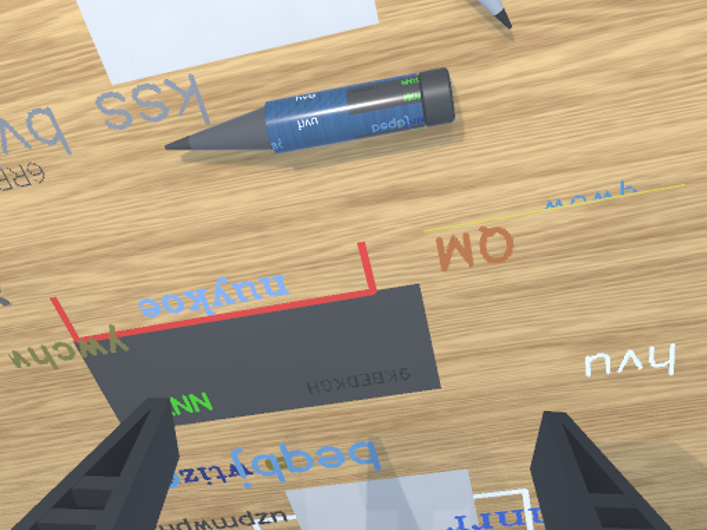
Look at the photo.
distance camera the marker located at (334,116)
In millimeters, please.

204 millimeters.

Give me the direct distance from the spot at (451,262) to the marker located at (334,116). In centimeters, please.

8 centimeters.

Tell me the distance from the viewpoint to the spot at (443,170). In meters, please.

0.23 meters.

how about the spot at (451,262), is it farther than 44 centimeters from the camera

No.

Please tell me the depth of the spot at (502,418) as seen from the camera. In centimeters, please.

29 centimeters.

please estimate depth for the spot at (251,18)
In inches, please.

8 inches.

